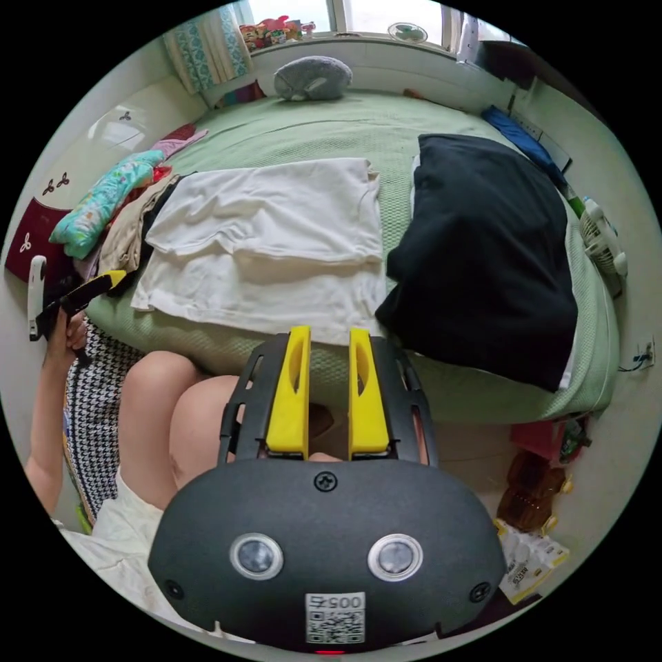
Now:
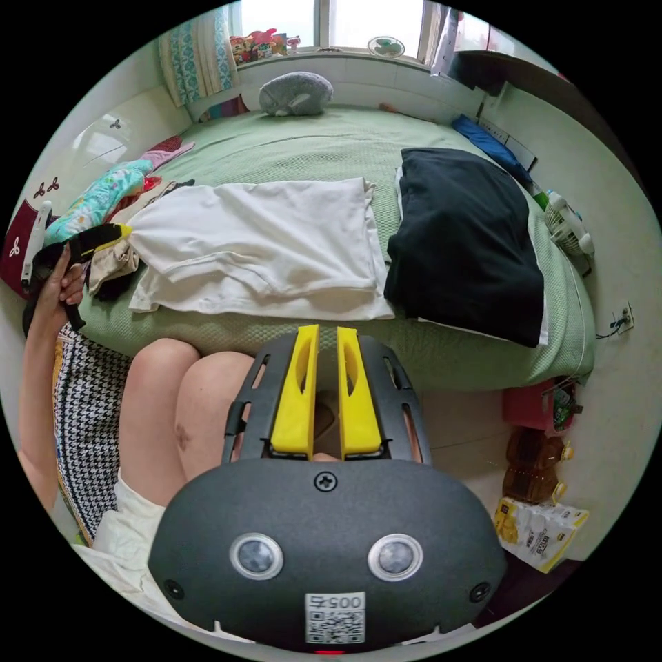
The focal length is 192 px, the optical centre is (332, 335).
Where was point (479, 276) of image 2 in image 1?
[499, 307]
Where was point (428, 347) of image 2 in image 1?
[426, 381]
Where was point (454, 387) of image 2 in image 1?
[453, 420]
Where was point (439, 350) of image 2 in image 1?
[439, 385]
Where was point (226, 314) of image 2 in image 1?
[212, 324]
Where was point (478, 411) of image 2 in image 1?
[486, 427]
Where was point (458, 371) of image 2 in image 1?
[459, 407]
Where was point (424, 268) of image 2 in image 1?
[426, 293]
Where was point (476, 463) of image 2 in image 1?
[475, 480]
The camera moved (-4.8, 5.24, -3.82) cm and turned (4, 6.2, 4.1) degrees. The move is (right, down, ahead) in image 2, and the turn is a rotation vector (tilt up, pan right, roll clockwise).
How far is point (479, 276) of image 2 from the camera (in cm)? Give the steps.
Match in image 1: (499, 307)
Lens distortion: too large to triangulate
Depth: about 21.6 cm
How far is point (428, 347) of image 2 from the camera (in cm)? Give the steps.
Match in image 1: (426, 381)
Lens distortion: too large to triangulate
Depth: about 28.6 cm
